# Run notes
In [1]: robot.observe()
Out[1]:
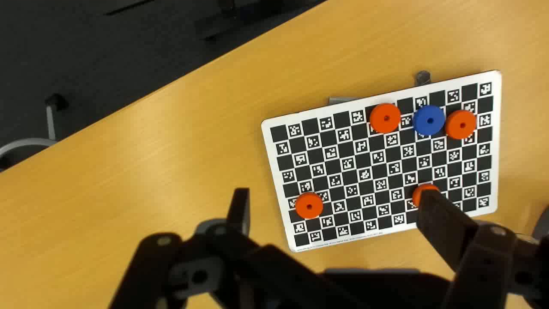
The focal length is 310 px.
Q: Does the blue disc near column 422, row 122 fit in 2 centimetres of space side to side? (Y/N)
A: N
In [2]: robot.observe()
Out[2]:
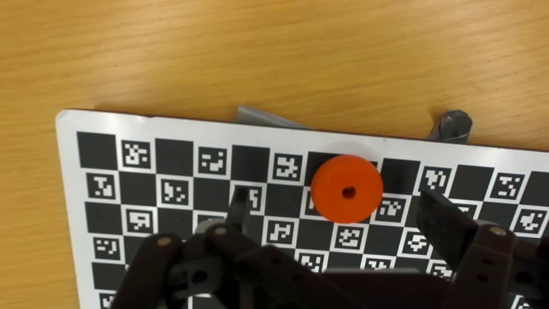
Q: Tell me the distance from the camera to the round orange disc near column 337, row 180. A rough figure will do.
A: approximately 16 centimetres
